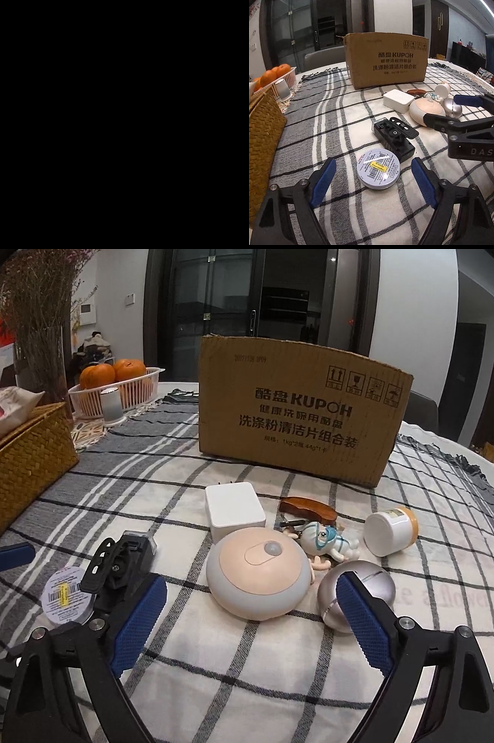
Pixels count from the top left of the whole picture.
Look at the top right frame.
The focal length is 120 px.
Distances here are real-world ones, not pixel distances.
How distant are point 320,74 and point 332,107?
33.6 cm

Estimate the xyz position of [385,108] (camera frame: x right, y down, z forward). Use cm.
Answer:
(2.9, -2.9, 23.4)

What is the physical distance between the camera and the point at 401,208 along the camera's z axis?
0.317ft

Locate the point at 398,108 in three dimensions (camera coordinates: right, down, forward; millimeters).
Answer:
(51, -27, 218)

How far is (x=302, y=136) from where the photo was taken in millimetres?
184

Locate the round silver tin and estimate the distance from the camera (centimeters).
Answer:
(378, 171), 11.6 centimeters

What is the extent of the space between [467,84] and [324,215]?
64.1cm

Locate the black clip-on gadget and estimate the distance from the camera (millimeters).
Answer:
(394, 138), 141 millimeters

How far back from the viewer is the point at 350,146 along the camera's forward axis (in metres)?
0.165

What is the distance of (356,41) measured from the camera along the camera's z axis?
0.214 m

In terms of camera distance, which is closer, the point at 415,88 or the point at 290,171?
the point at 290,171

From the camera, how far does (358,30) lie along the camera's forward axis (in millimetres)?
1295

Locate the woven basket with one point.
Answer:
(252, 143)

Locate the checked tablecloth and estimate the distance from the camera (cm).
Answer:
[341,121], 21.1 cm

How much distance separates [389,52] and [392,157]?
250mm

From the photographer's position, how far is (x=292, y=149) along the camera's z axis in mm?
161

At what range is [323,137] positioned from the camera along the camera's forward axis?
0.181 meters

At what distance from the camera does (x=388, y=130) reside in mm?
147

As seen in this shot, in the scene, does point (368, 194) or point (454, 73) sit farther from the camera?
point (454, 73)

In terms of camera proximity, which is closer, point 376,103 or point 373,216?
point 373,216

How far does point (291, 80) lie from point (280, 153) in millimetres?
359
